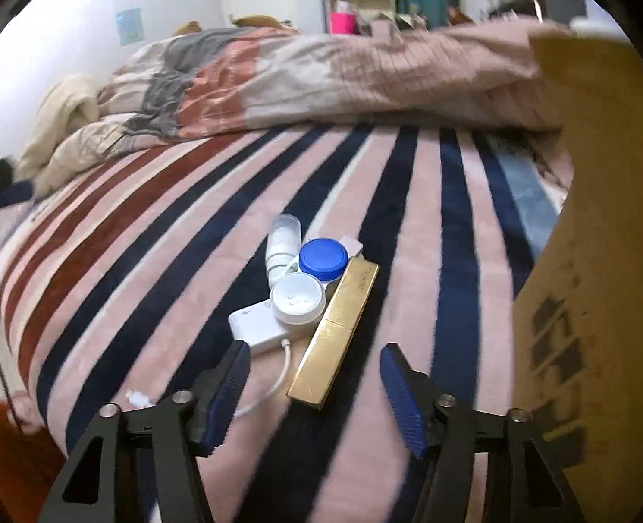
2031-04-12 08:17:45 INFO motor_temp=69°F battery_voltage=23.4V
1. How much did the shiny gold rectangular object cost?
The photo can't tell us what it cost.
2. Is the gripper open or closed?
Open
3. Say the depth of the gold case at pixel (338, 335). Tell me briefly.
About 0.132 m.
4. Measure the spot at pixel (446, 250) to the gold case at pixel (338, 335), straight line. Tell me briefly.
~0.116 m
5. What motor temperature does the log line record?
The log line records a motor temperature of 69°F.
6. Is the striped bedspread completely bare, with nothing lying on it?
No, several small objects are lying on it.
